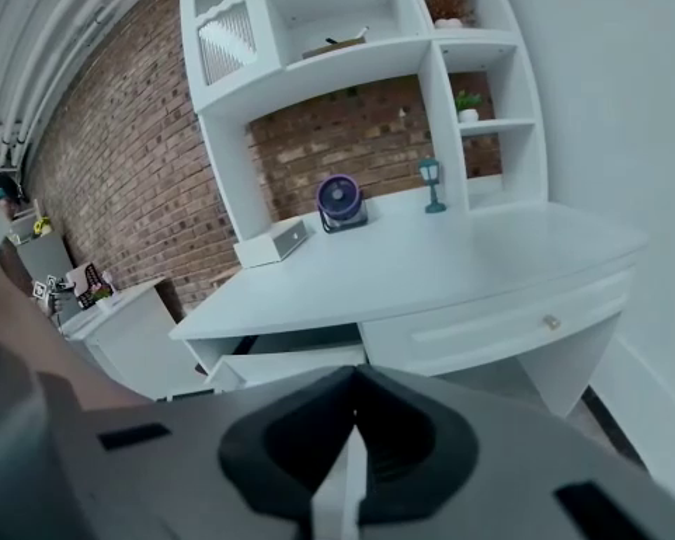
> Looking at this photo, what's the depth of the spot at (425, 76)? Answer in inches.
18.9
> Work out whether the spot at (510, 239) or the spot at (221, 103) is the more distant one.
spot at (221, 103)
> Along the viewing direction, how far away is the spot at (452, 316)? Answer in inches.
10.5
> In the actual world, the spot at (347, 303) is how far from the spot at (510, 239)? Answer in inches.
13.5
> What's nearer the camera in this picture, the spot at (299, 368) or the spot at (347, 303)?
spot at (347, 303)
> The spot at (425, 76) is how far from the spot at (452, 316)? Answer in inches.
28.3
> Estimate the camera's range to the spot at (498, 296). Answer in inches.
9.6
